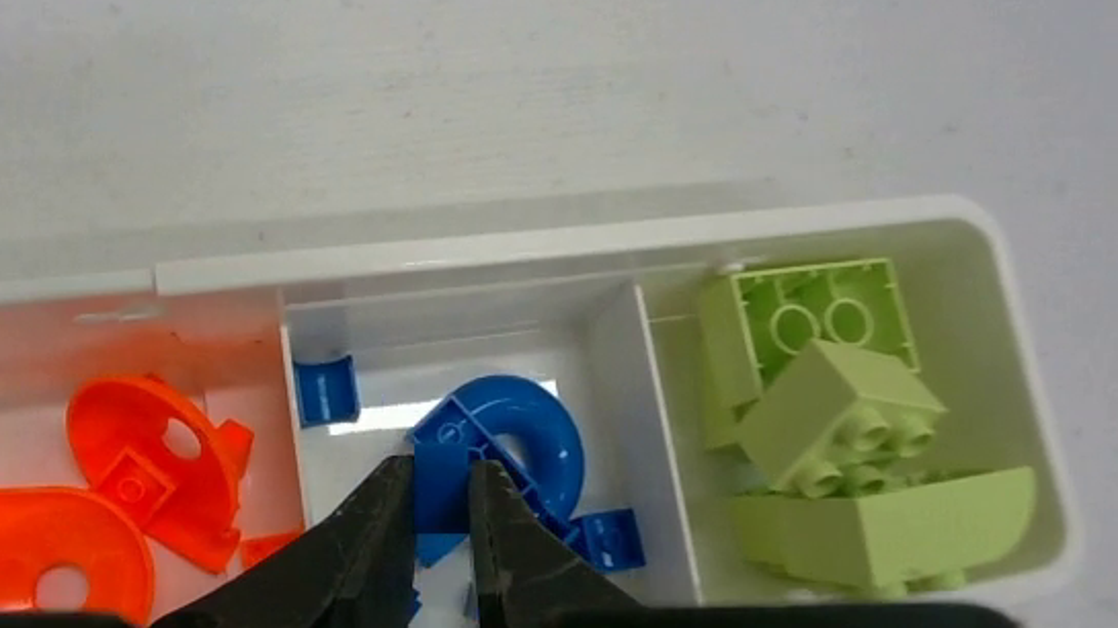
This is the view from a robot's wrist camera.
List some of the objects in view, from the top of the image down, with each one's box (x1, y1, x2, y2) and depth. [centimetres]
green toy block: [697, 259, 919, 408], 19.9 cm
green toy block: [736, 341, 946, 499], 17.2 cm
orange plastic part: [68, 376, 252, 573], 19.1 cm
blue round plastic part: [449, 376, 585, 519], 20.8 cm
green toy block: [730, 468, 1036, 597], 17.2 cm

